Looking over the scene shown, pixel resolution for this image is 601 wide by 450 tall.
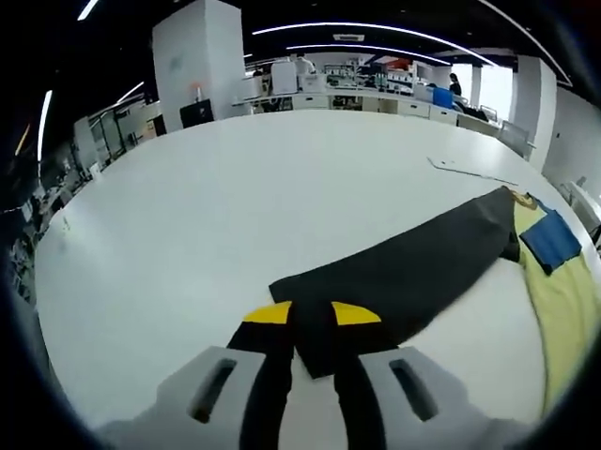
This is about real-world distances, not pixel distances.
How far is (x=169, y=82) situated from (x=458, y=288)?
3097 millimetres

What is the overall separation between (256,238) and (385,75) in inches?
248.87

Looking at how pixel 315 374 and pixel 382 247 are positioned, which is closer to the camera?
pixel 315 374

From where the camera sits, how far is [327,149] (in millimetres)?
402

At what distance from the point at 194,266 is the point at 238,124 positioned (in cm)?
73.3

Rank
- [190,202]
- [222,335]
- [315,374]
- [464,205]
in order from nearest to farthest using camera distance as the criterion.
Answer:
[315,374] → [222,335] → [464,205] → [190,202]

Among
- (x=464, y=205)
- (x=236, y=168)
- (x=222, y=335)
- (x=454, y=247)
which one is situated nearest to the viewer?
(x=222, y=335)

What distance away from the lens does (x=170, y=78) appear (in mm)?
1586

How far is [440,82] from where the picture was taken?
12.742 ft

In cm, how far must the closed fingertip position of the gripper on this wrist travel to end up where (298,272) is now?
5.0

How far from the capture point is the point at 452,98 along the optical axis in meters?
1.63

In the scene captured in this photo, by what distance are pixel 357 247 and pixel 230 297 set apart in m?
0.13

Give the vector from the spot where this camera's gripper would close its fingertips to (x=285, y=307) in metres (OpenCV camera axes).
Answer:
(-0.010, -0.003, -0.025)

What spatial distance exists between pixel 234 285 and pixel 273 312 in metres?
0.09

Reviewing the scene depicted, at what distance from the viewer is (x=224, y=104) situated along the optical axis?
2032 mm

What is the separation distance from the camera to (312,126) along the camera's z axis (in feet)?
1.88

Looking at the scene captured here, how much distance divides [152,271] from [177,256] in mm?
40

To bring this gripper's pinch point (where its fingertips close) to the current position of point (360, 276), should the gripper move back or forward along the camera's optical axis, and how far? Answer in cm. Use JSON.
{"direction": "forward", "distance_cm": 3.5}

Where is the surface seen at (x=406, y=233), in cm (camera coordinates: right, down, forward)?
(10.3, 1.5, 19.4)

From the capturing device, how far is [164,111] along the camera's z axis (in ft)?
6.14

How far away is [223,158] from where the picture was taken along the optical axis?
1.349 ft

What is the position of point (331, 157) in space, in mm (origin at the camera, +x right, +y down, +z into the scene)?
(41, -119, 365)

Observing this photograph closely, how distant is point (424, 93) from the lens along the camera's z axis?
6.444ft

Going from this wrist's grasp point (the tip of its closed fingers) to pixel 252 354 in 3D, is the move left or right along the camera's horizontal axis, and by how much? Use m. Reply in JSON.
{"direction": "left", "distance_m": 0.019}

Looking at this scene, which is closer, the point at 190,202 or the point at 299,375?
the point at 299,375

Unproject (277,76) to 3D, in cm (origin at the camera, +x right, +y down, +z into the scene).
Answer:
(-35.2, -157.7, 174.2)

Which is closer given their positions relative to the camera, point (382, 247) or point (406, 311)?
point (406, 311)
